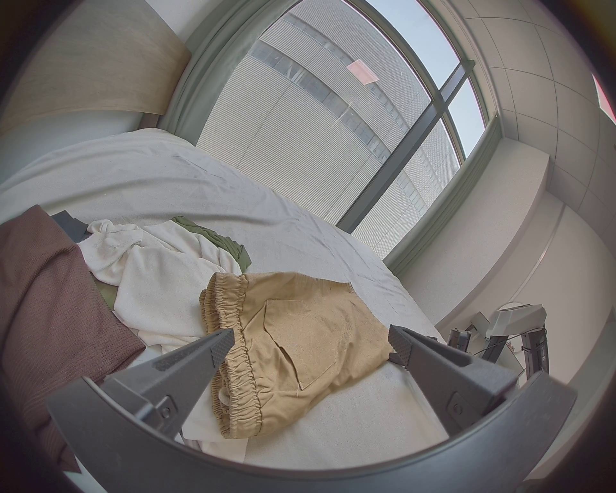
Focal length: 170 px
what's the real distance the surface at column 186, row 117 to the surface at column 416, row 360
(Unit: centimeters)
122 cm or so.
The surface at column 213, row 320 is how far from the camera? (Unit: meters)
Looks like 0.13 m.
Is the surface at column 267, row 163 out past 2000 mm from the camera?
No.
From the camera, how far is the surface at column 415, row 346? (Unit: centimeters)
Its depth is about 6 cm.
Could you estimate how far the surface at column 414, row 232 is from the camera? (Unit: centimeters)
Somewhere near 160 cm.
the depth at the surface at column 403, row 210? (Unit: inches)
Roughly 61 in from the viewpoint.
